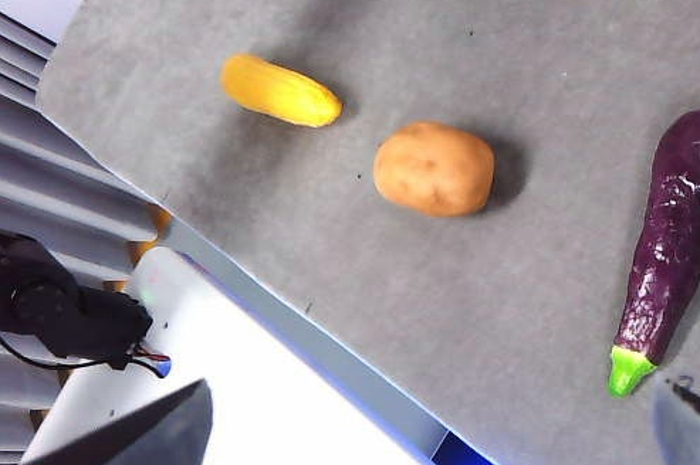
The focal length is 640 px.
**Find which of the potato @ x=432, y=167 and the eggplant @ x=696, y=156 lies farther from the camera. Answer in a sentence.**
As for the potato @ x=432, y=167 and the eggplant @ x=696, y=156, the farther away is the potato.

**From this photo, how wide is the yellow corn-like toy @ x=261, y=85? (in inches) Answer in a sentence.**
The span of the yellow corn-like toy @ x=261, y=85 from edge to edge is 1.6 inches.

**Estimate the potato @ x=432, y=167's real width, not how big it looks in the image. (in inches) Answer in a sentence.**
The span of the potato @ x=432, y=167 from edge to edge is 2.3 inches.

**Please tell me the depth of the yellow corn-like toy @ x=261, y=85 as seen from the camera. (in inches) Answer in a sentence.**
The camera sees the yellow corn-like toy @ x=261, y=85 at a depth of 21.0 inches.

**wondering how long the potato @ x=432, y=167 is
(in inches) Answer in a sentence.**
The true length of the potato @ x=432, y=167, not its pixel size, is 3.3 inches.

